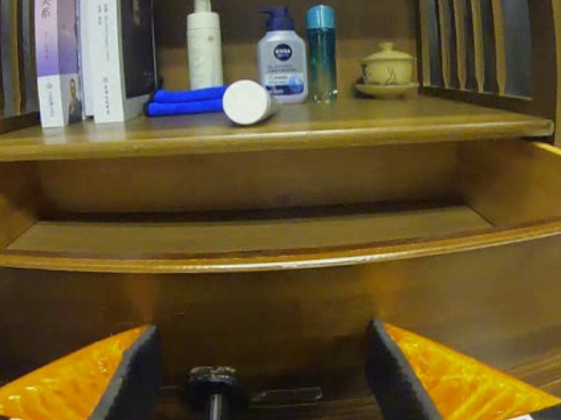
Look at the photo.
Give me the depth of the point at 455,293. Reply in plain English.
The photo places the point at 455,293 at a depth of 145 mm.
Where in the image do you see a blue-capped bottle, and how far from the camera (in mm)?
280,58, 499 mm
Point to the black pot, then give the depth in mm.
This image doesn't seem to have a black pot in it.
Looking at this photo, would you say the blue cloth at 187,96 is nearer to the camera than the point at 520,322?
no
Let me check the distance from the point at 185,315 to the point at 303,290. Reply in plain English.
The straight-line distance between the point at 185,315 and the point at 303,290 is 41 mm.
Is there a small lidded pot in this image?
yes
